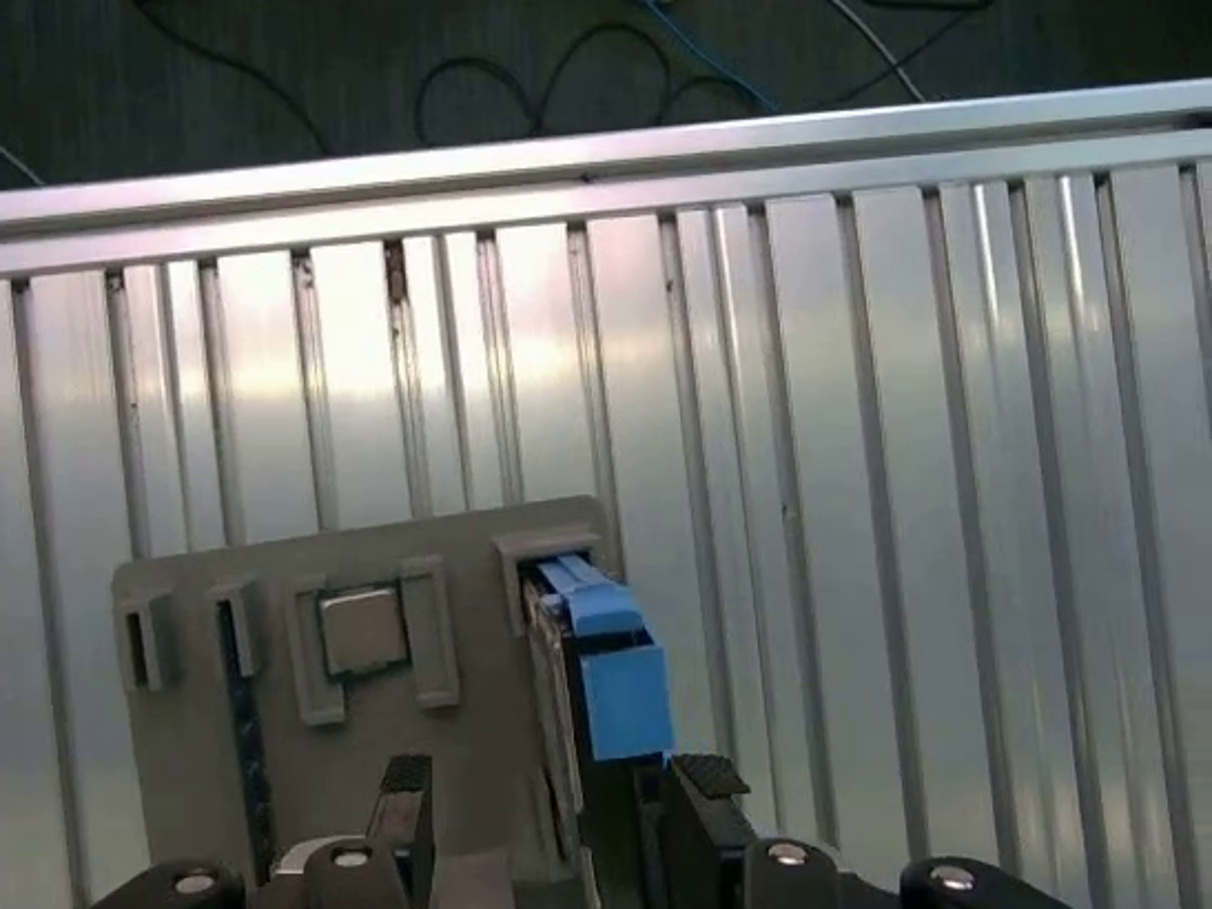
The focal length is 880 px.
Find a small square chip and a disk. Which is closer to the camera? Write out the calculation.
Small square chip: at (362, 632), depth ≈ 35.5 cm
Disk: at (599, 672), depth ≈ 21.6 cm
Depths: 21.6 < 35.5
Closer to the camera: disk
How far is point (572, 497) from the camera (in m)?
0.371
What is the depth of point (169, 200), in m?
0.372
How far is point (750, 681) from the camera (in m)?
0.378
